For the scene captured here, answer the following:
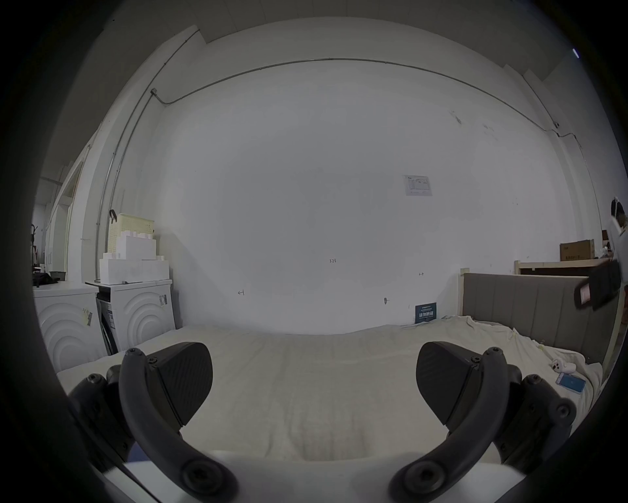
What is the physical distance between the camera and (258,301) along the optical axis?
3.981 ft

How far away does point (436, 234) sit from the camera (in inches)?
45.48

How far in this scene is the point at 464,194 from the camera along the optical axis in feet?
3.77

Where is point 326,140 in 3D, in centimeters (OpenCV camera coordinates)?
(9.1, -84.5, 124.8)

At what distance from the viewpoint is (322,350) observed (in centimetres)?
85.9

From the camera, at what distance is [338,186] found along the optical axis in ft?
4.01

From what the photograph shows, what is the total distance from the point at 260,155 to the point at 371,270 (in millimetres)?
1182

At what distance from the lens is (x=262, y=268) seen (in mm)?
1226

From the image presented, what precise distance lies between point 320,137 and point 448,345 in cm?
150.8

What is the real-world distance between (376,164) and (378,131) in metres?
0.33

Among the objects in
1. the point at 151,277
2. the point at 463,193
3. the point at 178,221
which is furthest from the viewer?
the point at 178,221

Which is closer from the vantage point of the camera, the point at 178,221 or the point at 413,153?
the point at 413,153

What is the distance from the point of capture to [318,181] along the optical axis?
4.046 ft

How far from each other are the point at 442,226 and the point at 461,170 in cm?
60.1

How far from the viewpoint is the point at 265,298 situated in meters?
1.21

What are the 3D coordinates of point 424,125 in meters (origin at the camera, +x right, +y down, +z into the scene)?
(0.979, -1.127, 1.209)

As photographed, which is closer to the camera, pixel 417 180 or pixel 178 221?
pixel 417 180

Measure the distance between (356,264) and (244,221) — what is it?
83.6 cm

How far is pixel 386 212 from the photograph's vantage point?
1.19m

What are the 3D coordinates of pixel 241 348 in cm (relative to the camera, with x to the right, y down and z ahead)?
(-39.1, 51.8, 86.3)

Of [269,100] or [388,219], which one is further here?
[269,100]

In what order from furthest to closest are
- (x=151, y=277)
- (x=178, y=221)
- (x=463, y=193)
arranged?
(x=178, y=221) → (x=463, y=193) → (x=151, y=277)

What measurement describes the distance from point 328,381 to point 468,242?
1393 mm
